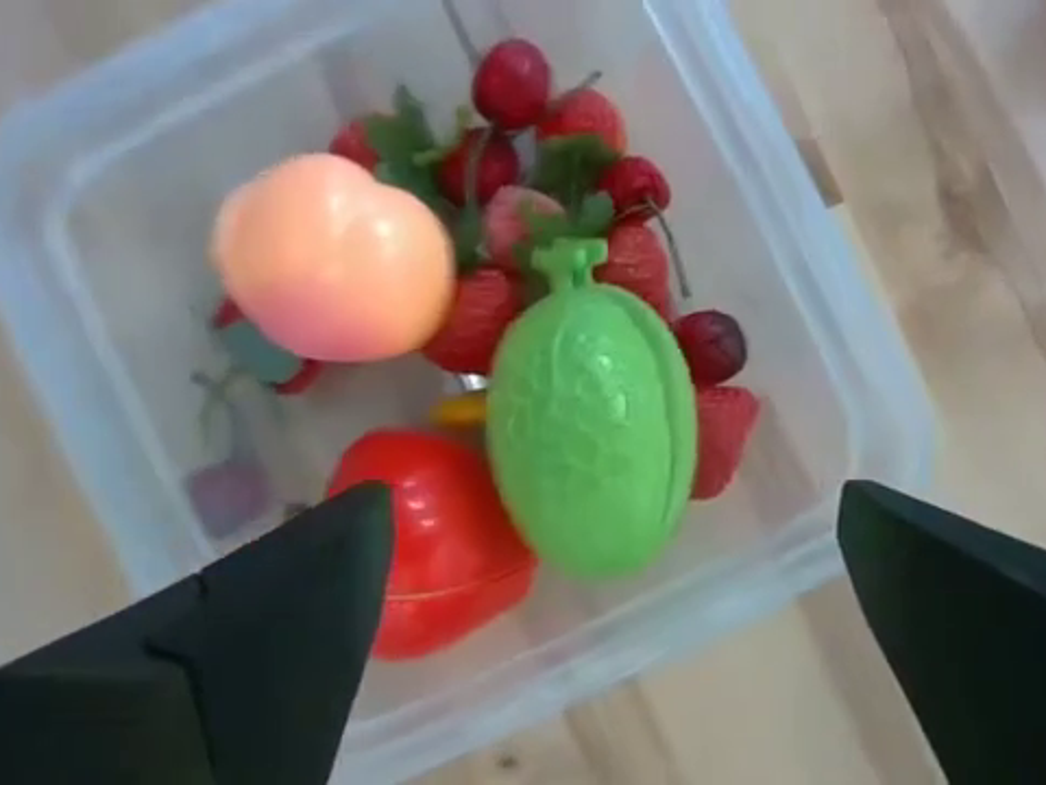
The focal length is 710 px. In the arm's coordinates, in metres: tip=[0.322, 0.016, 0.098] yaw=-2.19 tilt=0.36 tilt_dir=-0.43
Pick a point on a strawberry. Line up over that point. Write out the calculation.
Strawberry: at (726, 404)
Spot straight below the gripper: (633, 474)
Offset right in the image ≈ 0.026 m
Offset up in the image ≈ 0.015 m
Image right, in the arm's axes = (cos(yaw), sin(yaw)) = (cos(-2.19), sin(-2.19)) = (-0.580, -0.814)
Image up, in the arm's axes = (-sin(yaw), cos(yaw)) = (0.814, -0.580)
Move = offset right · image right + offset up · image up = 0.026 · (-0.580, -0.814) + 0.015 · (0.814, -0.580) = (-0.003, -0.030) m
Goal = tip + move = (0.322, 0.016) + (-0.003, -0.030) = (0.319, -0.014) m
Length of the move = √((-0.003)² + (-0.030)²) = 0.030 m
Already lined up (within 0.02 m)? 0.030 ≥ 0.02, so no
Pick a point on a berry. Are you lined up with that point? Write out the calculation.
Berry: at (711, 339)
Spot straight below the gripper: (633, 474)
Offset right in the image ≈ 0.022 m
Offset up in the image ≈ 0.033 m
Image right, in the arm's axes = (cos(yaw), sin(yaw)) = (cos(-2.19), sin(-2.19)) = (-0.580, -0.814)
Image up, in the arm's axes = (-sin(yaw), cos(yaw)) = (0.814, -0.580)
Move = offset right · image right + offset up · image up = 0.022 · (-0.580, -0.814) + 0.033 · (0.814, -0.580) = (0.014, -0.037) m
Goal = tip + move = (0.322, 0.016) + (0.014, -0.037) = (0.336, -0.021) m
Length of the move = √(0.014² + (-0.037)²) = 0.040 m
Lined up (within 0.02 m)? 0.040 ≥ 0.02, so no
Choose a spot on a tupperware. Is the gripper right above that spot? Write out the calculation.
Tupperware: at (110, 162)
Spot straight below the gripper: (633, 474)
Offset right in the image ≈ -0.165 m
Offset up in the image ≈ 0.090 m
Image right, in the arm's axes = (cos(yaw), sin(yaw)) = (cos(-2.19), sin(-2.19)) = (-0.580, -0.814)
Image up, in the arm's axes = (-sin(yaw), cos(yaw)) = (0.814, -0.580)
Move = offset right · image right + offset up · image up = -0.165 · (-0.580, -0.814) + 0.090 · (0.814, -0.580) = (0.169, 0.082) m
Goal = tip + move = (0.322, 0.016) + (0.169, 0.082) = (0.491, 0.098) m
Length of the move = √(0.169² + 0.082²) = 0.188 m
Lined up (within 0.02 m)? 0.188 ≥ 0.02, so no
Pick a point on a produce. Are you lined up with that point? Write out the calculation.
Produce: at (465, 563)
Spot straight below the gripper: (633, 474)
Offset right in the image ≈ -0.040 m
Offset up in the image ≈ -0.023 m
Image right, in the arm's axes = (cos(yaw), sin(yaw)) = (cos(-2.19), sin(-2.19)) = (-0.580, -0.814)
Image up, in the arm's axes = (-sin(yaw), cos(yaw)) = (0.814, -0.580)
Move = offset right · image right + offset up · image up = -0.040 · (-0.580, -0.814) + (-0.023) · (0.814, -0.580) = (0.004, 0.046) m
Goal = tip + move = (0.322, 0.016) + (0.004, 0.046) = (0.326, 0.062) m
Length of the move = √(0.004² + 0.046²) = 0.046 m
Lined up (within 0.02 m)? 0.046 ≥ 0.02, so no
